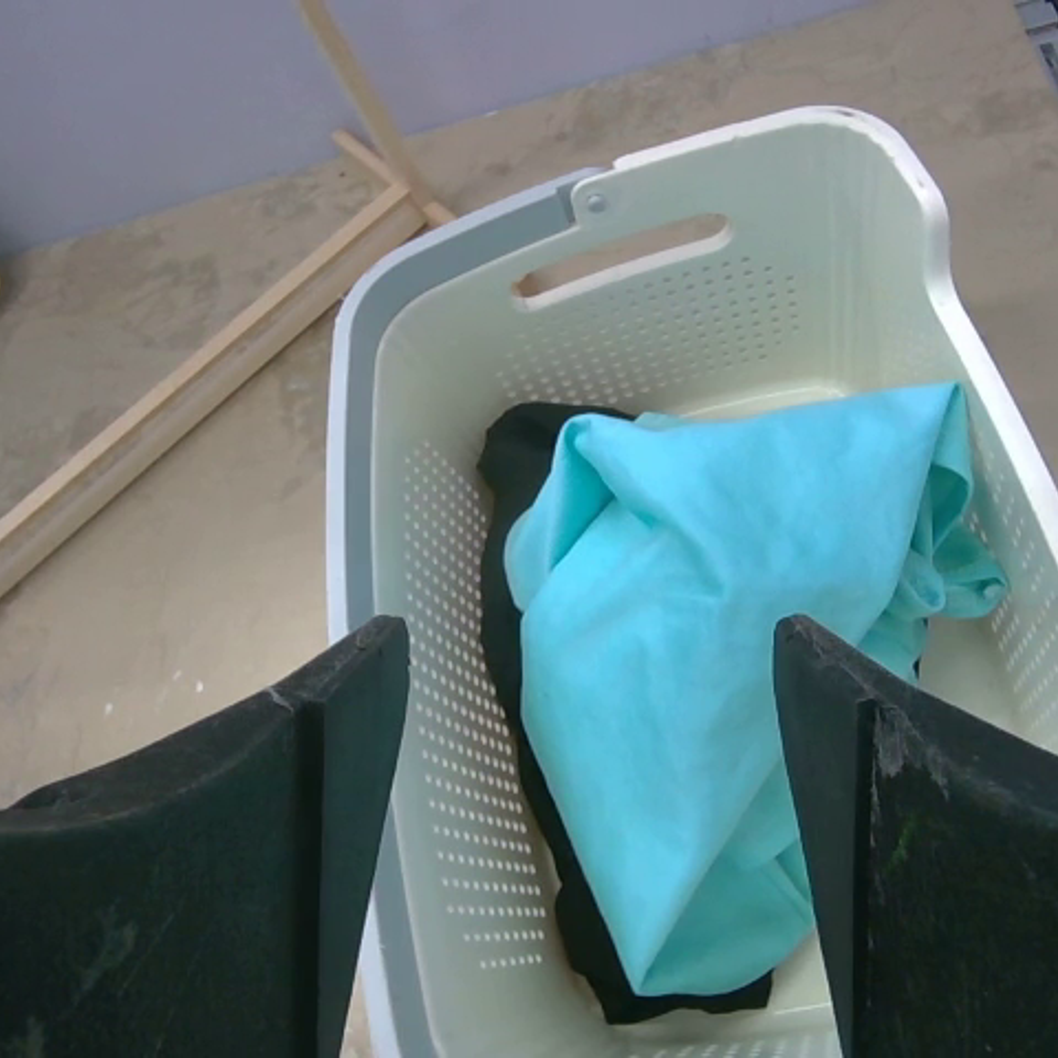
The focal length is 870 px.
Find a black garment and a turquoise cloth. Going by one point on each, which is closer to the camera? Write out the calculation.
Black garment: pixel (516, 461), depth ~ 47.2 cm
Turquoise cloth: pixel (673, 534), depth ~ 34.4 cm
Comparison: 34.4 < 47.2
Answer: turquoise cloth
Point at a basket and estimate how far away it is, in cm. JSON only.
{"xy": [814, 296], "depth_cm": 45.7}
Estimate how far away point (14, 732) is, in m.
0.59
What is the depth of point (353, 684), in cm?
11.4
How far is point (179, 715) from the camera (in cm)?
56.5
